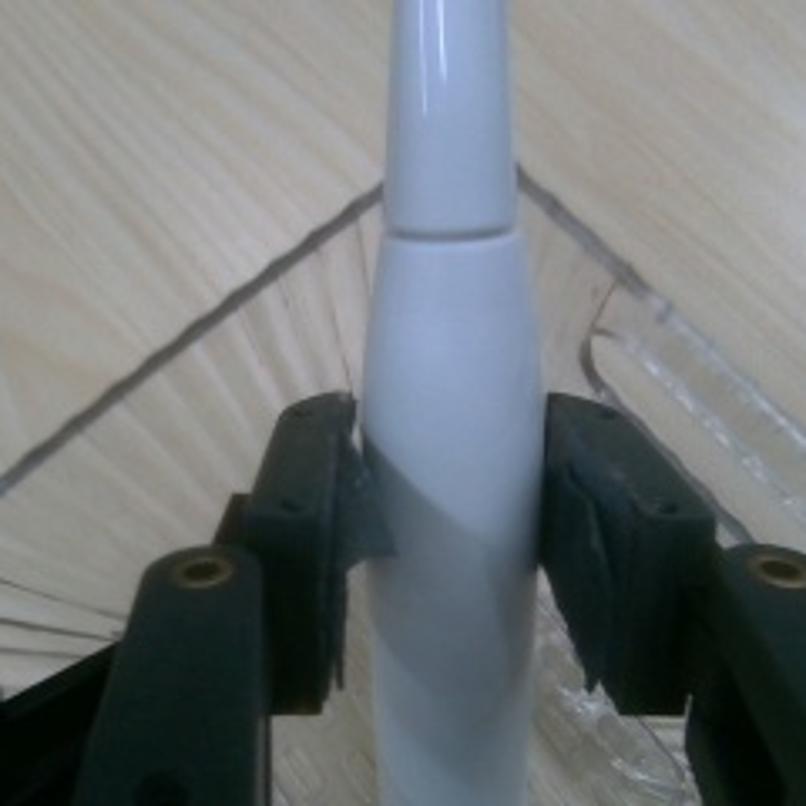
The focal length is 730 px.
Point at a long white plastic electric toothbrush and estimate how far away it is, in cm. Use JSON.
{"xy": [451, 350], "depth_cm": 8.1}
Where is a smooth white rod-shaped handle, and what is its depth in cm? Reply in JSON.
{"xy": [451, 193], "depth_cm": 7.7}
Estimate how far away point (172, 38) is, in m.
0.259
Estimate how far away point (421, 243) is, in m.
0.079
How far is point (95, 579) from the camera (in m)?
0.189
